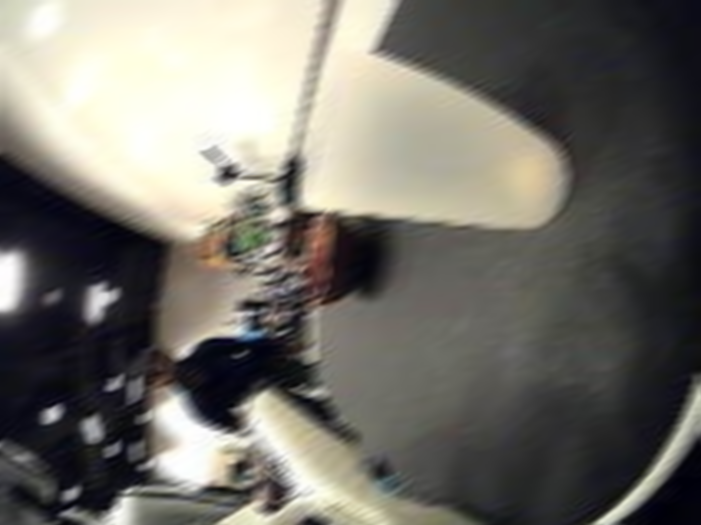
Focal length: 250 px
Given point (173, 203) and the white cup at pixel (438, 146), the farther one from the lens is point (173, 203).
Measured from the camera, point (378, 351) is 0.42 meters away.
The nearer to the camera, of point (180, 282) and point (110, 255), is point (110, 255).
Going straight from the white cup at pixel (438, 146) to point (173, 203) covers 2.69 meters.
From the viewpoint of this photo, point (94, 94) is 0.58 meters away.
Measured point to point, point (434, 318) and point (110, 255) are 5.50 meters apart.
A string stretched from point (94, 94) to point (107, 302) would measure 4.62 meters.
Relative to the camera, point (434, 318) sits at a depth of 0.30 meters.
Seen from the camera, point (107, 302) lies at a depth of 3.41 meters.
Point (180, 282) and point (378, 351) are 6.30 meters apart.
